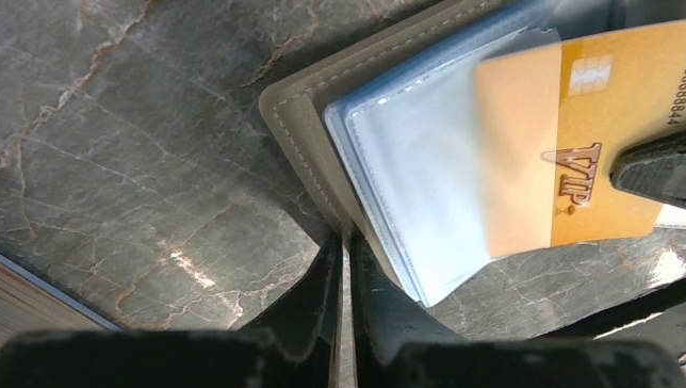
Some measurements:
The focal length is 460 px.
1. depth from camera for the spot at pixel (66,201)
115 millimeters
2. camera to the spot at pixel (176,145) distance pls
111 millimeters
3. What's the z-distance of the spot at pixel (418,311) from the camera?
88 millimeters
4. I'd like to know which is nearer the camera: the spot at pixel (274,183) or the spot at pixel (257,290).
the spot at pixel (274,183)
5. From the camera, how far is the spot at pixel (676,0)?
103 millimeters
